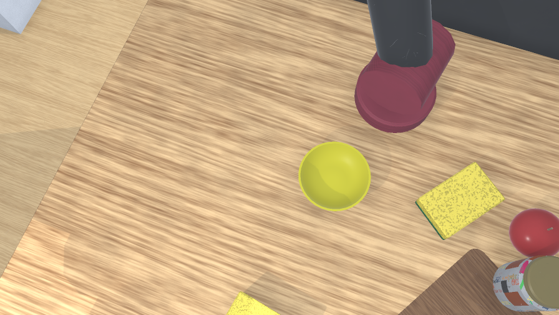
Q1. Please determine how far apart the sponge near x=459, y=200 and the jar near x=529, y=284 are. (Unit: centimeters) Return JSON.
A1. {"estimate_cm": 15.2}

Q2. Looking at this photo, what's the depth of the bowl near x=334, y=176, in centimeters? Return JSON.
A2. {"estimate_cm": 73.1}

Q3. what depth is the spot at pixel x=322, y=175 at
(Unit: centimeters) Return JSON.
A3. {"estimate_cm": 73.2}

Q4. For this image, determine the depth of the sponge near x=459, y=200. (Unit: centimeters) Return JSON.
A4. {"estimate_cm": 69.1}

